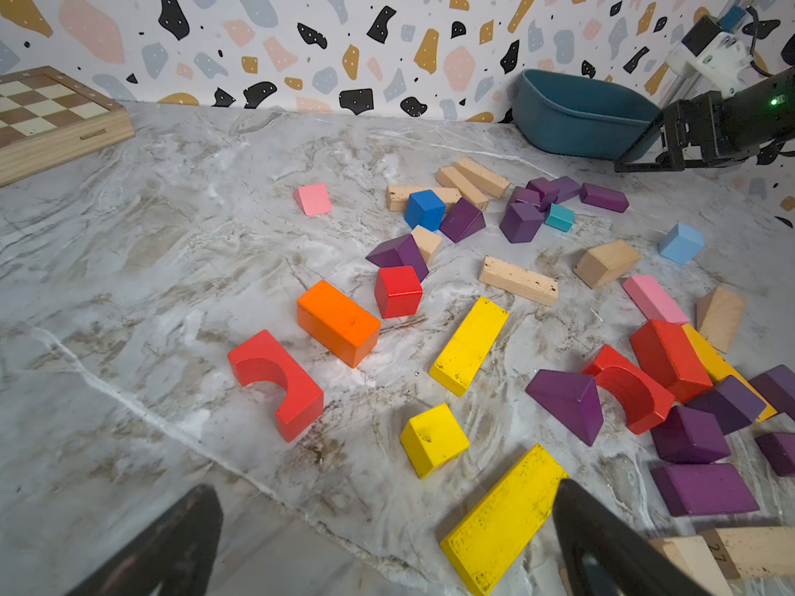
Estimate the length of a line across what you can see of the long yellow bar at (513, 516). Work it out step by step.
True size ≈ 8.8 cm
Opposite edges: (459, 574), (561, 466)
Size in pixels = sqrt((561 - 459)^2 + (574 - 466)^2) = 149 px
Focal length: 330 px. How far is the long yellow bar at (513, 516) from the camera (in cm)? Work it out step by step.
Distance from the camera = focal length * true size / size in pixels = 330 * 8.8 / 149 = 19.5 cm
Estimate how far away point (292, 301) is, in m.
0.267
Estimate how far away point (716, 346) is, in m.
0.328
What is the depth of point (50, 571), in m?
0.153
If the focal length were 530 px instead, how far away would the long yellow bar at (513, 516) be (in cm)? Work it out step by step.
Distance from the camera = focal length * true size / size in pixels = 530 * 8.8 / 149 = 31.3 cm
